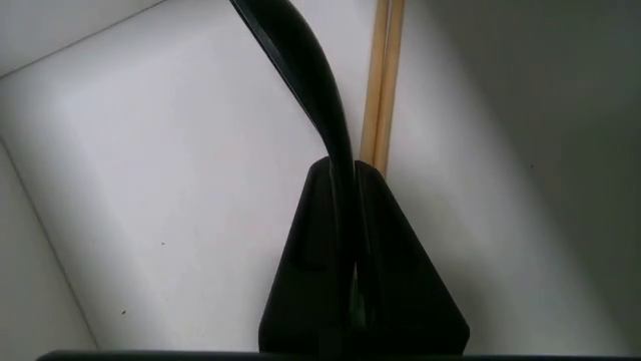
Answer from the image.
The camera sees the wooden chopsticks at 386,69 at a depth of 17.5 cm.
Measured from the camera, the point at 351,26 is 17.7 cm away.
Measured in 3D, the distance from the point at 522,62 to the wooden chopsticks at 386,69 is 7.5 cm.
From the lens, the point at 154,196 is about 16.7 cm away.
